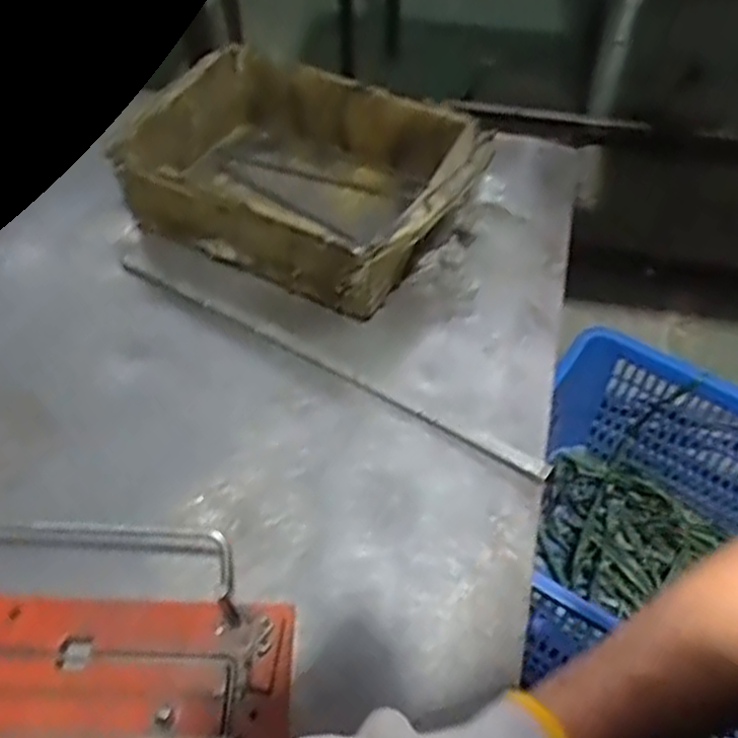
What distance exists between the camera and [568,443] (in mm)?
1235

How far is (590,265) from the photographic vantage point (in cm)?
161.3

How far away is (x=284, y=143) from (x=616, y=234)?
102.9 centimetres

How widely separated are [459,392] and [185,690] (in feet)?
0.859

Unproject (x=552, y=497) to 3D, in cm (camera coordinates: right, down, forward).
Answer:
(28.5, 19.9, 121.4)

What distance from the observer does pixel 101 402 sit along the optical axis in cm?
53.2

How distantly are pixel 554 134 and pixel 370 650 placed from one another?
1421mm

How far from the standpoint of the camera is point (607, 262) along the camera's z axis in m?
1.590

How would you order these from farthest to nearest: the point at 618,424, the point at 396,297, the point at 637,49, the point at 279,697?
the point at 637,49
the point at 618,424
the point at 396,297
the point at 279,697

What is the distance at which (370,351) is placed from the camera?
56.2 centimetres

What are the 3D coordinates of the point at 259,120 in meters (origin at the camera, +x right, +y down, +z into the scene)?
(-0.101, -0.228, 0.717)

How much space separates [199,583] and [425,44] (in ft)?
5.251

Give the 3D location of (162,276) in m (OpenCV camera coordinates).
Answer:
(-0.157, -0.071, 0.595)

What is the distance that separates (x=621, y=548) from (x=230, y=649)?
2.838ft

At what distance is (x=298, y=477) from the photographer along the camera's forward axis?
505 millimetres

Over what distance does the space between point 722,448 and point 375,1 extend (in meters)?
1.295

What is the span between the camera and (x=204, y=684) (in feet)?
1.347

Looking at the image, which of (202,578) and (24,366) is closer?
(202,578)

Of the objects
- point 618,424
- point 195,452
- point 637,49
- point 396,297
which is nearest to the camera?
point 195,452

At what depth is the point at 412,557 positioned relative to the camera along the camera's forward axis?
1.554 feet

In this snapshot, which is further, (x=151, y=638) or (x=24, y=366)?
(x=24, y=366)

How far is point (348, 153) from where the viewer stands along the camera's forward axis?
68.2 centimetres

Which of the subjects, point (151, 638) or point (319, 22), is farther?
point (319, 22)
